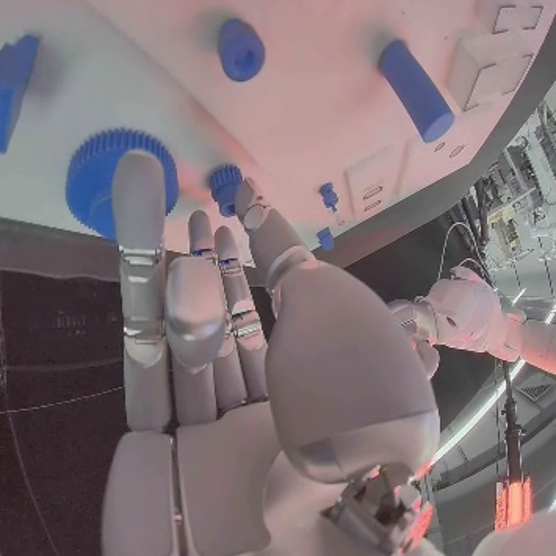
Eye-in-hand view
measured depth of the point at (298, 218):
9 inches
nearer item, the point at (176, 171) vs the point at (406, 86):
The point at (406, 86)
the blue gear at (108, 182) depth estimate:
3 inches
